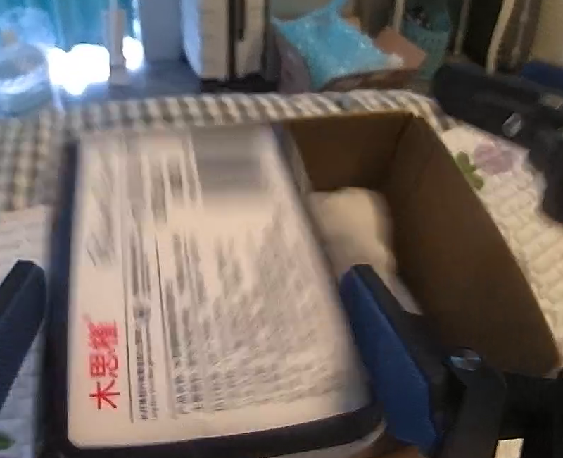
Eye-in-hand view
Comparing pixel [210, 388] and pixel [254, 224], the smaller distance from the camera belongs to pixel [210, 388].
Depth-wise, pixel [118, 76] exceeds pixel [437, 259] by 153 cm.
The picture puts pixel [98, 283] at a depth of 10 cm.
The vector from pixel [118, 76] to pixel [437, 259] has a length of 189 cm.
From where the picture was taken, pixel [114, 411] is about 8 cm away.
